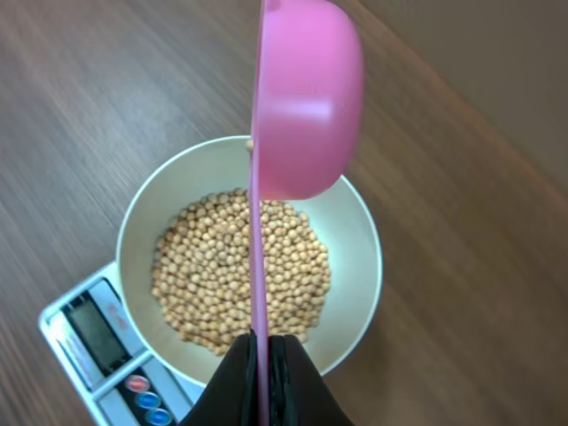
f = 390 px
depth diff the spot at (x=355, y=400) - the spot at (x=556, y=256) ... -0.079 m
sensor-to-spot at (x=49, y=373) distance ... 0.286 m
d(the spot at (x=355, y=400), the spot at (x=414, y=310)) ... 0.095 m
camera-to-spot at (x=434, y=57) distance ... 0.458 m
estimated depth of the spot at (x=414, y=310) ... 0.350 m
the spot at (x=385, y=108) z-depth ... 0.429 m
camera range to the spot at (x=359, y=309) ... 0.251 m
